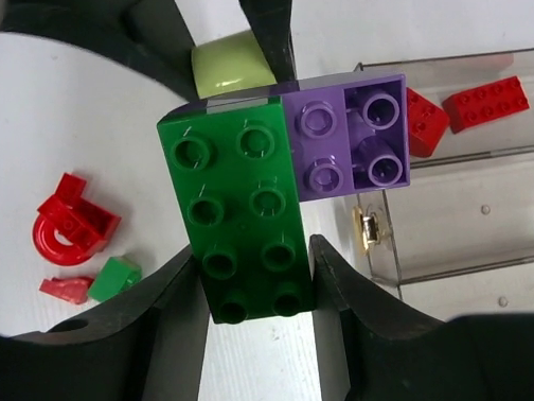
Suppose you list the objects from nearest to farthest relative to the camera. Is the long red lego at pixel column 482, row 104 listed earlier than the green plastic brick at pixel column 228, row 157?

no

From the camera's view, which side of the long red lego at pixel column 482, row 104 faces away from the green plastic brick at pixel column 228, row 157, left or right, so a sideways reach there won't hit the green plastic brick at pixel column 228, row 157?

right

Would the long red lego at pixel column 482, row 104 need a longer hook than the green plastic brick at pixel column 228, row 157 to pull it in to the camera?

yes

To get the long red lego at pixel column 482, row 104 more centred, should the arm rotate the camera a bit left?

no

